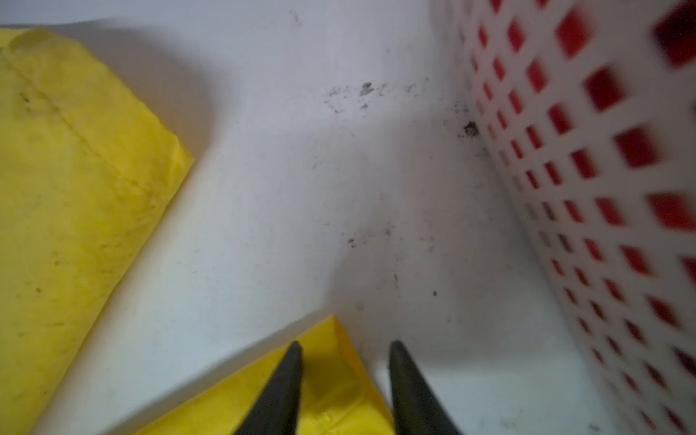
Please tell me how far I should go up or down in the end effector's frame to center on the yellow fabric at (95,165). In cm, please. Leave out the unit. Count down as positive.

-6.1

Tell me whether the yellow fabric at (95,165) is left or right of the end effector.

left

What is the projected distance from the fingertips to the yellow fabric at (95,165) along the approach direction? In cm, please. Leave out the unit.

3.0

